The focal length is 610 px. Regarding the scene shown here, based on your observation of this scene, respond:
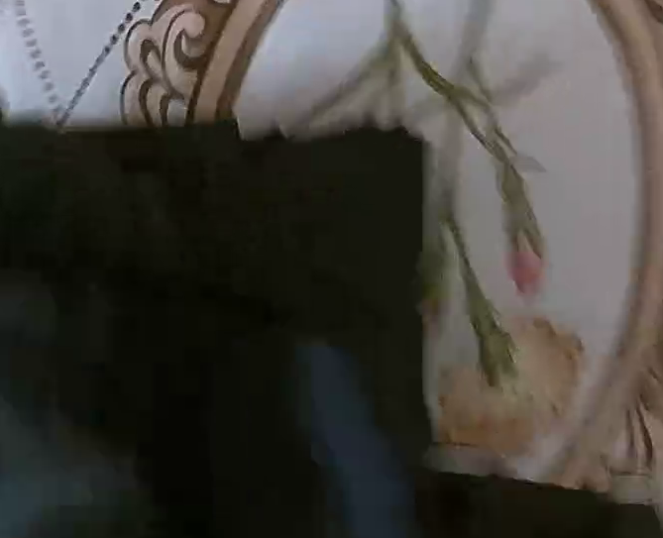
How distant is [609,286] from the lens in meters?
0.107

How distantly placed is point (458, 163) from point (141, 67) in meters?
0.069

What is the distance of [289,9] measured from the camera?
0.362 ft

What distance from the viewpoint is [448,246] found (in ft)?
0.372

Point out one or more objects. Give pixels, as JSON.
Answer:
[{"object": "garment", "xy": [203, 320]}]

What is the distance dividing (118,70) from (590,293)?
0.108 m

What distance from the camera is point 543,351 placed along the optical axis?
0.113m

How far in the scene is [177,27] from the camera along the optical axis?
116mm

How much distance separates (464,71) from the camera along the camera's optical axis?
106 mm

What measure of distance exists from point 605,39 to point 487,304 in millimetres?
53

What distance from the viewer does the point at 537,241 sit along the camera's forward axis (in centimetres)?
10.9

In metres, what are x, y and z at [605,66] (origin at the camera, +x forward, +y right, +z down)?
(0.099, 0.052, -0.033)

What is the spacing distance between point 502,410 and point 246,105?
0.079m

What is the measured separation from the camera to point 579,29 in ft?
0.324

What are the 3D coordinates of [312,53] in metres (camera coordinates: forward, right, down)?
(0.112, -0.002, -0.040)
